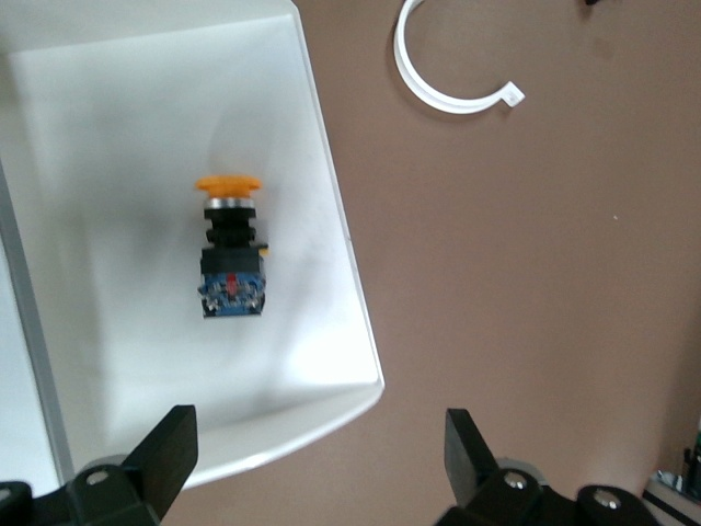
Looking down the gripper's axis, the fingertips are behind the button @ (230, 258) by 8.7 centimeters.
For the jaws to point directly at the button @ (230, 258), the camera frame direction is up.
The side offset from the fingertips to the button @ (230, 258) works out to 5.9 centimeters to the left.
